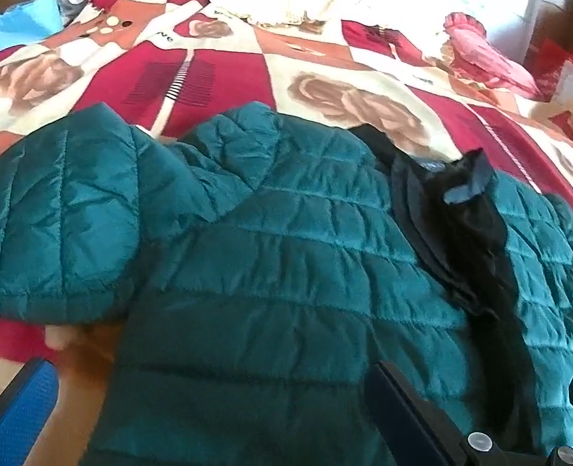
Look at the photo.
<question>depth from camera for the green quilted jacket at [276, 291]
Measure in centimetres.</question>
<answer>The camera is 20.3 cm from the green quilted jacket at [276, 291].</answer>
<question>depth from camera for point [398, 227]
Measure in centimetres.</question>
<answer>It's 27.2 cm away.</answer>
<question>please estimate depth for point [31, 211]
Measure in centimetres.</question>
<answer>19.6 cm, roughly.</answer>
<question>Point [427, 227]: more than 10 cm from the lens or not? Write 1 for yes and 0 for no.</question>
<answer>1</answer>
